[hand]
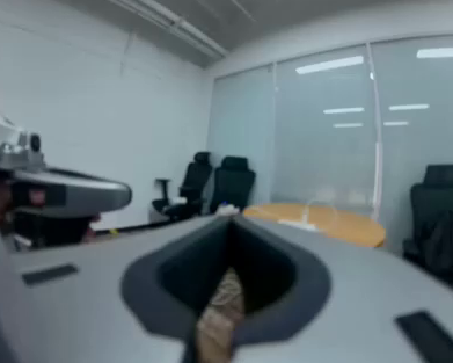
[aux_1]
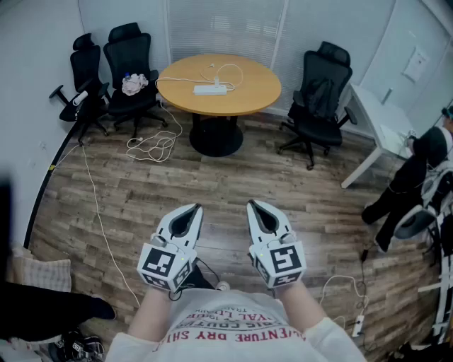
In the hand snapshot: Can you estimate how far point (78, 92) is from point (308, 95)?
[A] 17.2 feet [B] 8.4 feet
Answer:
[B]
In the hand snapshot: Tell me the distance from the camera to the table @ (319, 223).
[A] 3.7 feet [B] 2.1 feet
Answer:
[A]
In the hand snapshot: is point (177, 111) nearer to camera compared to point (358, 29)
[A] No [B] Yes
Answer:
[A]
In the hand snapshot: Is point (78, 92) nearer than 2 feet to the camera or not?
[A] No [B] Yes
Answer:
[A]
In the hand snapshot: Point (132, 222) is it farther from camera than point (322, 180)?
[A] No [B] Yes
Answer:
[B]
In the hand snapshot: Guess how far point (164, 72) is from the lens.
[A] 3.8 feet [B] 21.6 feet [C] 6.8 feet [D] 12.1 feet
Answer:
[C]
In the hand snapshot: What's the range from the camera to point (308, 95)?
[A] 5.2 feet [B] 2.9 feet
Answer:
[A]
